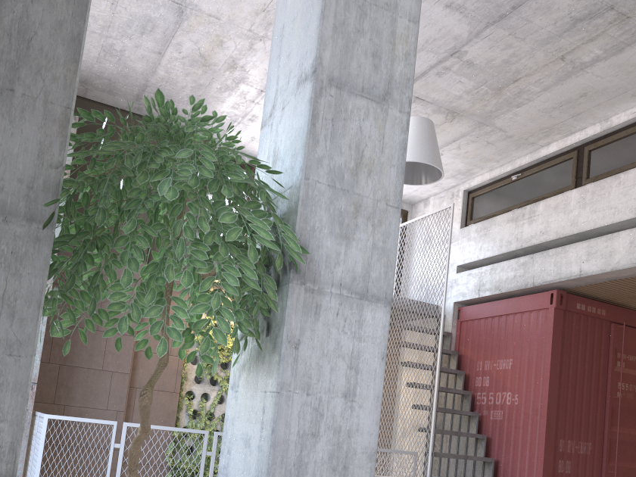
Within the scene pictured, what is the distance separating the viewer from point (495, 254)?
9.32m

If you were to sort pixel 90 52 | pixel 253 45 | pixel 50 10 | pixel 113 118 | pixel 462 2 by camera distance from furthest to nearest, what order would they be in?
pixel 90 52, pixel 253 45, pixel 462 2, pixel 113 118, pixel 50 10

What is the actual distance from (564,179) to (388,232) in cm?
689

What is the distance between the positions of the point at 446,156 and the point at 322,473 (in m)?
7.94

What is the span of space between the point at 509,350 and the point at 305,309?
23.3ft

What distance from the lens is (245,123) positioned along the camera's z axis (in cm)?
938

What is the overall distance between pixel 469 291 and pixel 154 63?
16.8 ft

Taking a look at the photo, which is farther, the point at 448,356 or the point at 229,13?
the point at 448,356

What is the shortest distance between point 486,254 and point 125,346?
514 centimetres

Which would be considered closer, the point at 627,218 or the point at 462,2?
the point at 462,2

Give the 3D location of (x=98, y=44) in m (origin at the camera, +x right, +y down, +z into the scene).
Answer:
(-2.44, -2.12, 7.90)

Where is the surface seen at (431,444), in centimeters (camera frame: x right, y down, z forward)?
(141, 253, 792)

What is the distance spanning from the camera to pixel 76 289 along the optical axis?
2.10 metres

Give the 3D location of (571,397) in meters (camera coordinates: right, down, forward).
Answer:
(3.18, 1.97, 8.09)

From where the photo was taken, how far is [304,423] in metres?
2.14

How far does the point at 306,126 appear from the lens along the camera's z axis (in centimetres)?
240

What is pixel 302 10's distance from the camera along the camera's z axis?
8.81 ft

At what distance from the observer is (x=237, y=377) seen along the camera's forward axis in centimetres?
249

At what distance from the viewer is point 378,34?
2.59 meters

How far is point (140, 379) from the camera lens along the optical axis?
8.77 meters

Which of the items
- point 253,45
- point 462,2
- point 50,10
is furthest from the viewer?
point 253,45

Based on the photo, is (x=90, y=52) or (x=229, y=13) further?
(x=90, y=52)

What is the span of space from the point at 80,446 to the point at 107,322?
669cm
